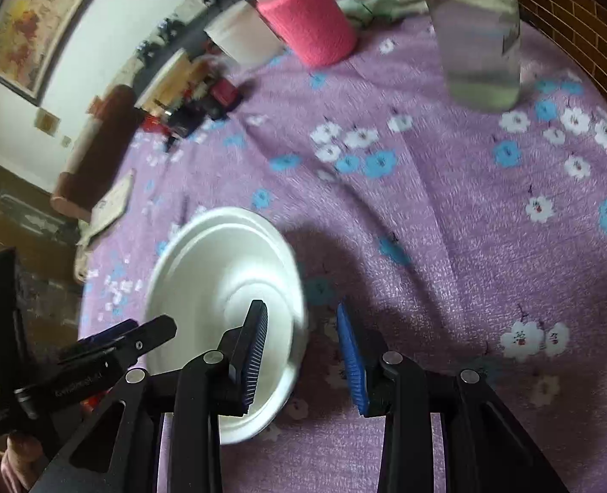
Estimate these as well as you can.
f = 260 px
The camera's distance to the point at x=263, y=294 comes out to 7.4 inches.
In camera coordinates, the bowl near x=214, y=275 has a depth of 7.9 inches.
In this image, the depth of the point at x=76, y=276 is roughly 77.9 inches.
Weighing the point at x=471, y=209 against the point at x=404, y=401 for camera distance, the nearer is the point at x=404, y=401.
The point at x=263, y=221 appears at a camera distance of 5.7 inches.
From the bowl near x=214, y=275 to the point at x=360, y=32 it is 13.3 inches.
